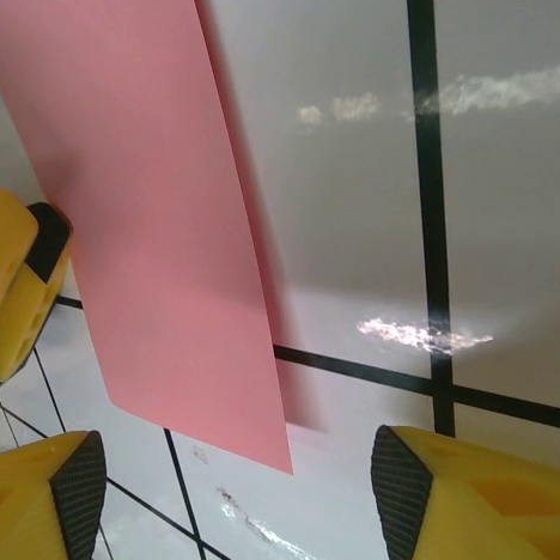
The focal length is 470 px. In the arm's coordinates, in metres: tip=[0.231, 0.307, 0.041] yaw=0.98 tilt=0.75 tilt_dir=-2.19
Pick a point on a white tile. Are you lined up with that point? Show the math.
White tile: pixel (245, 515)
Spot straight below the gripper: (319, 383)
Gap right in the picture ~ -0.025 m
Gap up in the picture ~ -0.069 m
Picture right, in the arm's axes = (cos(yaw), sin(yaw)) = (cos(0.98), sin(0.98)) = (0.557, 0.830)
Picture up, in the arm's axes = (-sin(yaw), cos(yaw)) = (-0.830, 0.557)
Move = gap right * picture right + gap up * picture up = -0.025 * (0.557, 0.830) + (-0.069) * (-0.830, 0.557) = (0.043, -0.059) m
Goal = tip + move = (0.231, 0.307) + (0.043, -0.059) = (0.274, 0.248) m
Distance to move = sqrt(0.043**2 + (-0.059)**2) = 0.073 m
Lined up (within 0.02 m)? 0.073 >= 0.02, so no
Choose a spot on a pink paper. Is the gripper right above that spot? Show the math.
Pink paper: pixel (102, 70)
Spot straight below the gripper: (319, 383)
Gap right in the picture ~ -0.068 m
Gap up in the picture ~ 0.067 m
Picture right, in the arm's axes = (cos(yaw), sin(yaw)) = (cos(0.98), sin(0.98)) = (0.557, 0.830)
Picture up, in the arm's axes = (-sin(yaw), cos(yaw)) = (-0.830, 0.557)
Move = gap right * picture right + gap up * picture up = -0.068 * (0.557, 0.830) + 0.067 * (-0.830, 0.557) = (-0.093, -0.019) m
Goal = tip + move = (0.231, 0.307) + (-0.093, -0.019) = (0.138, 0.288) m
Distance to move = sqrt((-0.093)**2 + (-0.019)**2) = 0.095 m
Lined up (within 0.02 m)? 0.095 >= 0.02, so no
